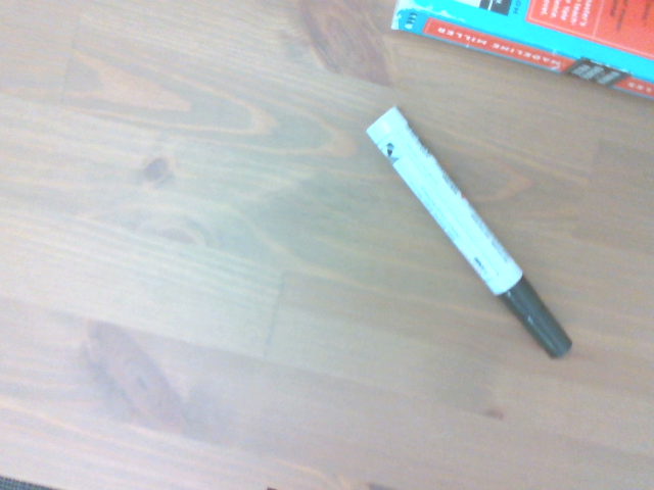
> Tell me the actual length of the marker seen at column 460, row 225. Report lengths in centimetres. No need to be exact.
14 centimetres.
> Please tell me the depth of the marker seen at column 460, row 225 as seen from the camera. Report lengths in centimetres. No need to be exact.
28 centimetres.
